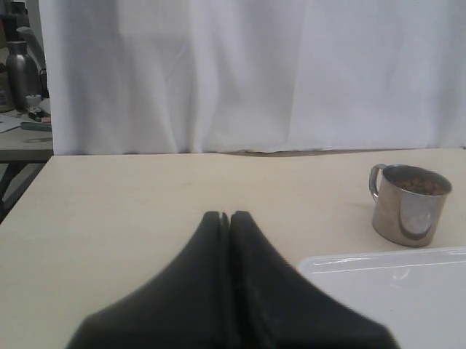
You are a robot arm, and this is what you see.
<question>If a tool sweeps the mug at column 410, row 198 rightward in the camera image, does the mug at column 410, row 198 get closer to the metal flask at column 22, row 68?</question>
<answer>No</answer>
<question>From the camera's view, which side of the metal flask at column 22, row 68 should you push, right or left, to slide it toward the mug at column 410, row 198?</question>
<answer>Left</answer>
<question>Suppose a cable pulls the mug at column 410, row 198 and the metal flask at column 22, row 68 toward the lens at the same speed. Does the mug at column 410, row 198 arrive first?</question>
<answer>Yes</answer>
